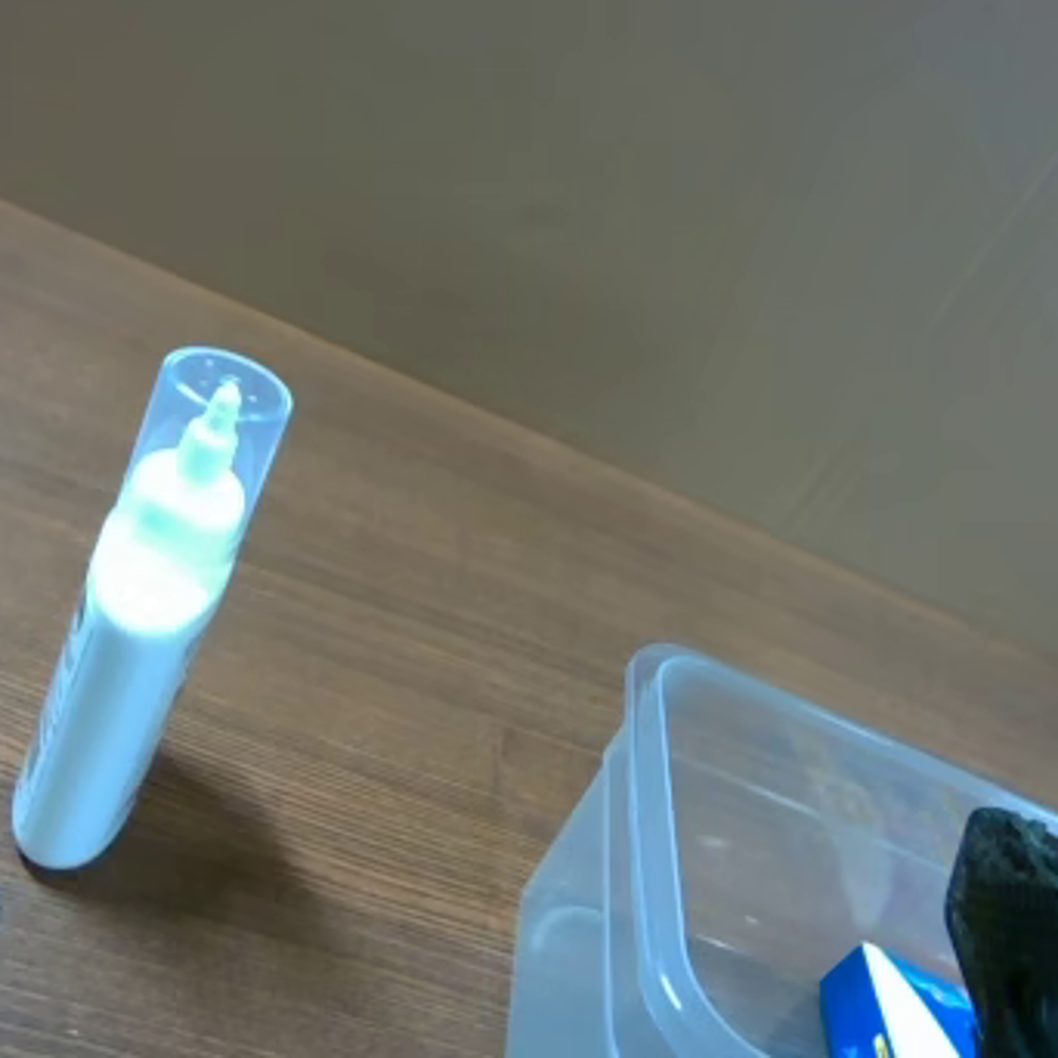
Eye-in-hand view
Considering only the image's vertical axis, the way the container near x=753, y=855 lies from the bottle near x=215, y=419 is down.
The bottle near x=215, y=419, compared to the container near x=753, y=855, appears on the left side in the image.
